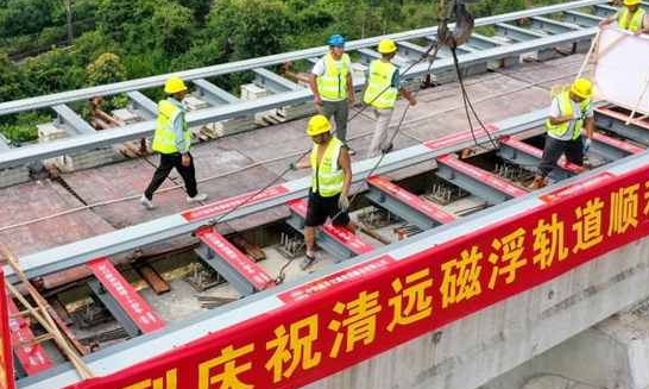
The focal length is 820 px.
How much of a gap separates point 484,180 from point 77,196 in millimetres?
5112

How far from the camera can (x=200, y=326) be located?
673 centimetres

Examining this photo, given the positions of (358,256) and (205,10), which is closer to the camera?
(358,256)

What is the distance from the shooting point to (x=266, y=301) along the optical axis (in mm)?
7040

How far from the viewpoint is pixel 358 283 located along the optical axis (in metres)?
7.14

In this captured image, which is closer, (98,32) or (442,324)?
(442,324)

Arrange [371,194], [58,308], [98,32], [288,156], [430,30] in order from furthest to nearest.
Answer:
[98,32], [430,30], [288,156], [371,194], [58,308]

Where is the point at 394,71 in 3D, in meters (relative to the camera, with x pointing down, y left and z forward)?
(-1.59, -0.90, 10.68)

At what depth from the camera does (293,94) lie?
1280 cm

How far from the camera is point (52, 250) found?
7.90 meters

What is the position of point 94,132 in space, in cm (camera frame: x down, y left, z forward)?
(-85, 315, 1114)

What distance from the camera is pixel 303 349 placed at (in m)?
7.02

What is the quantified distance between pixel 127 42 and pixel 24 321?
117 ft

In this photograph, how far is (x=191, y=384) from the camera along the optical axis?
6355mm

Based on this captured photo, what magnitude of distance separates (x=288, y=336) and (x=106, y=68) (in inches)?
1232

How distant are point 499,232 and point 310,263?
201 cm

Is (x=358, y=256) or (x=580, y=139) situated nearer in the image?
(x=358, y=256)

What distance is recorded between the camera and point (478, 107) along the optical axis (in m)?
13.8

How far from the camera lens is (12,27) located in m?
44.8

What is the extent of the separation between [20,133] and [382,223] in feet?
76.5

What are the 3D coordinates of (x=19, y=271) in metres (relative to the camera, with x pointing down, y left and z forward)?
(0.62, 2.46, 6.55)

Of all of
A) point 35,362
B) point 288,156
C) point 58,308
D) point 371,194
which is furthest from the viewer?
point 288,156

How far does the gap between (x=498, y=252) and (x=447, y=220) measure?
80cm
